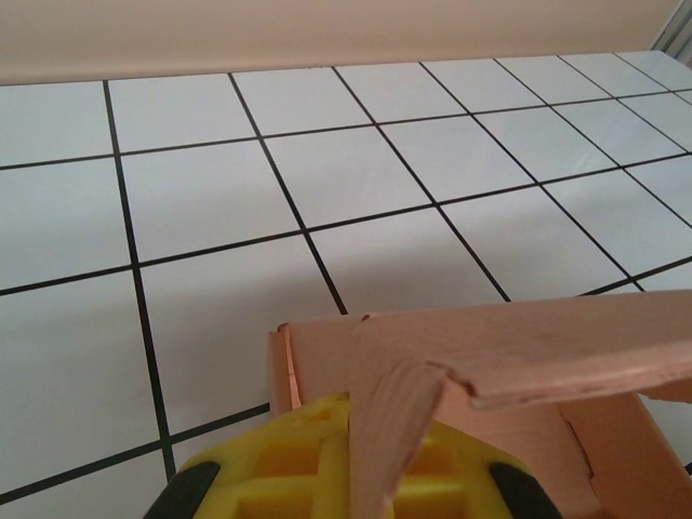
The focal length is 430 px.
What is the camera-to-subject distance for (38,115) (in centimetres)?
30.3

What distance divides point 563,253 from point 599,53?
0.41 meters

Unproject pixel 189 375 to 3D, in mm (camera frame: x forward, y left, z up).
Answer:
(201, 73, -54)

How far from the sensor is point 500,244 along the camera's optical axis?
29.0cm

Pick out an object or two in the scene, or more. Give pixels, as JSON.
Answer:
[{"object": "long wall", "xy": [563, 345]}]

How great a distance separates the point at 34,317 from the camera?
0.21m

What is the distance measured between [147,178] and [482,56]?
0.42 meters

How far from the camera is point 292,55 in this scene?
41.3cm

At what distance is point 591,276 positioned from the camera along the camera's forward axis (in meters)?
0.28

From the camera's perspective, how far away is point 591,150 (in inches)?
15.32

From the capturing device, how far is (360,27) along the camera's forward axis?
0.43 meters

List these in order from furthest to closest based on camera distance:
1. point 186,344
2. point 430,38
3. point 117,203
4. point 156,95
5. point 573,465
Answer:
point 430,38 > point 156,95 > point 117,203 > point 186,344 > point 573,465

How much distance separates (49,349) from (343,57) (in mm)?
369

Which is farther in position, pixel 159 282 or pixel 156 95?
pixel 156 95

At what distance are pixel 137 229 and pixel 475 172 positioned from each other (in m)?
0.25

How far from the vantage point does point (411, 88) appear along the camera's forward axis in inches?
16.15

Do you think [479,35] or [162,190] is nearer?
[162,190]

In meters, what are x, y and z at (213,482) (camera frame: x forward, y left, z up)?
(0.059, 0.018, -0.031)
